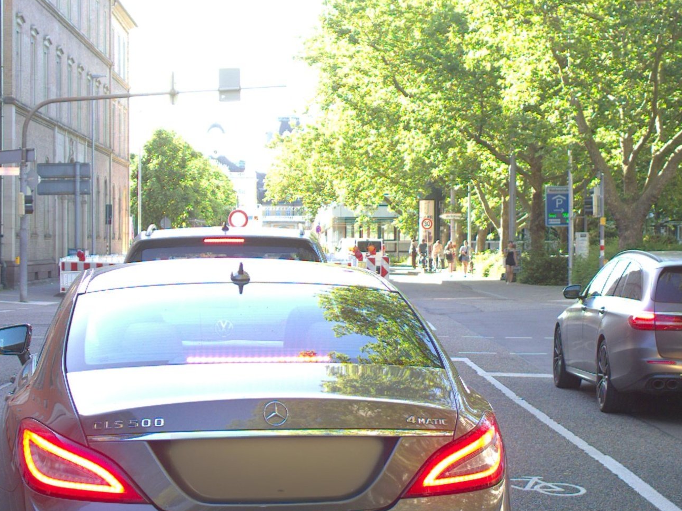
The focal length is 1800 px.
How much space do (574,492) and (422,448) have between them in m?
5.39

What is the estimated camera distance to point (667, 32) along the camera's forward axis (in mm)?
47987

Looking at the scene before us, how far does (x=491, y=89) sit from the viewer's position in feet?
215

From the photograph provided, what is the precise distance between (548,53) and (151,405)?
4917cm

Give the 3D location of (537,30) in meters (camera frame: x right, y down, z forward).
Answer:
(6.00, -6.85, 55.35)

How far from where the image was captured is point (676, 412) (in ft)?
51.2

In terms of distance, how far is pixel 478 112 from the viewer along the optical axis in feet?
227

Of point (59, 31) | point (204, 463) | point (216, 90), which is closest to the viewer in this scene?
point (204, 463)

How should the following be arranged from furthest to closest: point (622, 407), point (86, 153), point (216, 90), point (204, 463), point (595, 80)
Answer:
point (86, 153)
point (595, 80)
point (216, 90)
point (622, 407)
point (204, 463)

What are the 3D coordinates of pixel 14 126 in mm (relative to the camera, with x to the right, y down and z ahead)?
(-10140, -3970, 55812)

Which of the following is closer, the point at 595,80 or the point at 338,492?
the point at 338,492

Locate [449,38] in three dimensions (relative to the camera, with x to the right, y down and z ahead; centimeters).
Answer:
(395, -790, 6609)

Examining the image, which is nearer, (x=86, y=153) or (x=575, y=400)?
(x=575, y=400)

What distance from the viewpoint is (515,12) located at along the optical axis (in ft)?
164

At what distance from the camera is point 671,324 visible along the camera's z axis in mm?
15433

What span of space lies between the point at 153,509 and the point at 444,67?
62.1 metres

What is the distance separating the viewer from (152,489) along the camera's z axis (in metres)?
5.65

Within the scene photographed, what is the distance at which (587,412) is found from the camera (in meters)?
16.5

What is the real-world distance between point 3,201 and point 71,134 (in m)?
13.1

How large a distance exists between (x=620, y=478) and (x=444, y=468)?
243 inches

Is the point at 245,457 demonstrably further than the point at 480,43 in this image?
No

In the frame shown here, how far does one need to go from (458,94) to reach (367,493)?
60.7 meters

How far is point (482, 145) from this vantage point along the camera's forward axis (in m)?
69.0
